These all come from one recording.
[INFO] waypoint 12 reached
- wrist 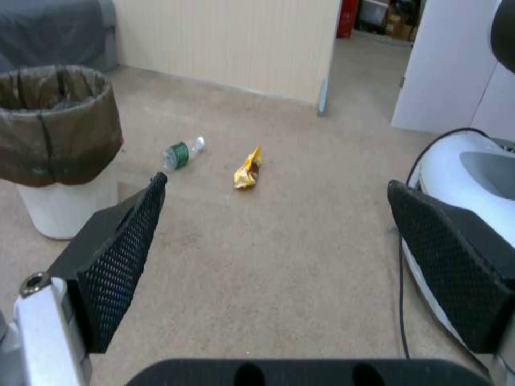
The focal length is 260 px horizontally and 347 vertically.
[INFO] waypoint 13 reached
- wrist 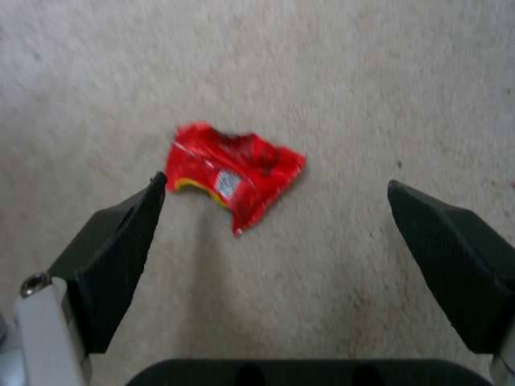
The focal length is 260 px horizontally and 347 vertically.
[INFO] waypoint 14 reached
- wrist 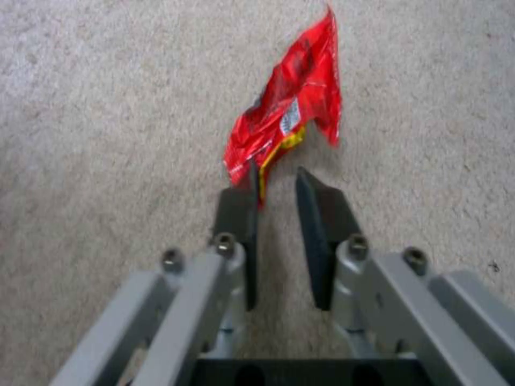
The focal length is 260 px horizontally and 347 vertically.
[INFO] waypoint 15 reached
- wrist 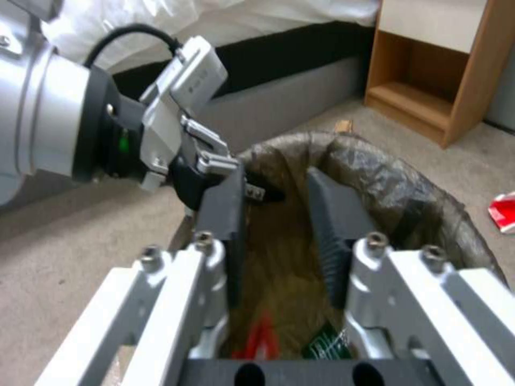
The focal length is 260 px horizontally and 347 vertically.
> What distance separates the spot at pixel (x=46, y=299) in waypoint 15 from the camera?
671 mm
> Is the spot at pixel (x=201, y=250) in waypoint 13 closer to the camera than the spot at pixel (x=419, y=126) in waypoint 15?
Yes
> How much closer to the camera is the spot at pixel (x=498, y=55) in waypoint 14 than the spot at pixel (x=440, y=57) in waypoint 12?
1059 mm
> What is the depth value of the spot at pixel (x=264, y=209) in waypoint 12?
799 mm
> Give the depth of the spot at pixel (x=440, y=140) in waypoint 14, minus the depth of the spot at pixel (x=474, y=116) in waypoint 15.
-828 mm
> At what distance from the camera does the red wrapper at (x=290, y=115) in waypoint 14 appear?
121 mm
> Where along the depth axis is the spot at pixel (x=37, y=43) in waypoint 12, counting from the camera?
1004 mm
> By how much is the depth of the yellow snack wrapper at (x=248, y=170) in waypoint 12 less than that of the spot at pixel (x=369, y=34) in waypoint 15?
225 mm
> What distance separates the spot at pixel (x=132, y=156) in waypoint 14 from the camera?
142 mm
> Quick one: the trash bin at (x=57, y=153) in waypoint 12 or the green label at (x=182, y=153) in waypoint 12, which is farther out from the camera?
The green label
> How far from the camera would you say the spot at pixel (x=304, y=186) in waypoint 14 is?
111 mm
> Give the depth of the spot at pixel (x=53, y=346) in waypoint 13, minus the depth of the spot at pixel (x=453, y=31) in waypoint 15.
-806 mm
